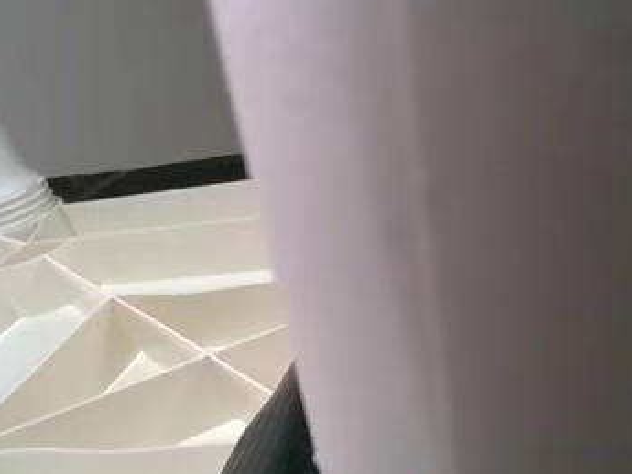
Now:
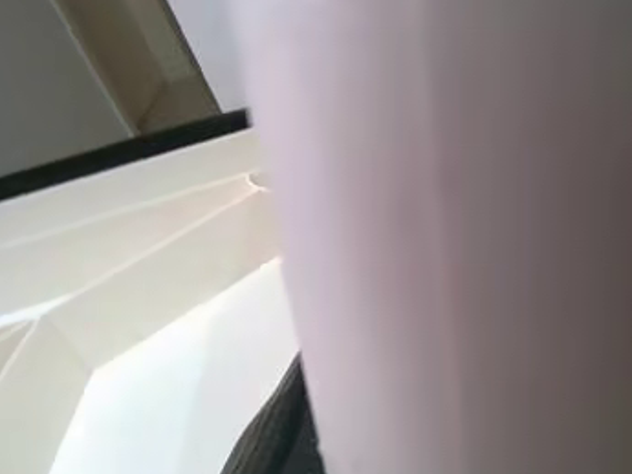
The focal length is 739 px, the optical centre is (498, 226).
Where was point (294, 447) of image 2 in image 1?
on the gripper
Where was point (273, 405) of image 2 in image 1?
on the gripper
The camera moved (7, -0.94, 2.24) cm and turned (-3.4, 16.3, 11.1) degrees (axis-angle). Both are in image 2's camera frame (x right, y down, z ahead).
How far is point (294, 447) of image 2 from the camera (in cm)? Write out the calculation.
In image 1: it moves with the camera, so can't triangulate
Depth ≈ 6.4 cm
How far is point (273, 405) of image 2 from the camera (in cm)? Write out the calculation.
In image 1: it moves with the camera, so can't triangulate
Depth ≈ 7.1 cm
